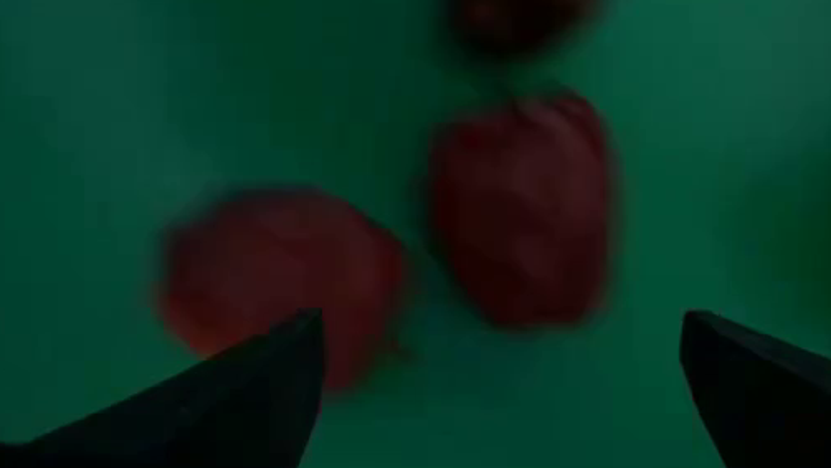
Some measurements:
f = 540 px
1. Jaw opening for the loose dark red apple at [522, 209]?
62 mm
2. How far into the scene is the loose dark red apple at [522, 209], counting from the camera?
170 mm
